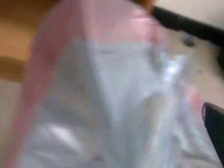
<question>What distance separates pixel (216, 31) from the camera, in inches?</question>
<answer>About 39.7 in.</answer>
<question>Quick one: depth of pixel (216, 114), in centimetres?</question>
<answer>About 11.9 cm.</answer>
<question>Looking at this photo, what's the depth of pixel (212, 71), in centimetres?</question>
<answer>About 92.8 cm.</answer>
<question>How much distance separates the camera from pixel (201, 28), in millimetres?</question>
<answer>About 983 mm.</answer>
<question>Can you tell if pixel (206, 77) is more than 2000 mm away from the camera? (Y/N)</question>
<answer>N.</answer>
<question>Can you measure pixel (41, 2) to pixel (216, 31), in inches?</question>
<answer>About 27.4 in.</answer>
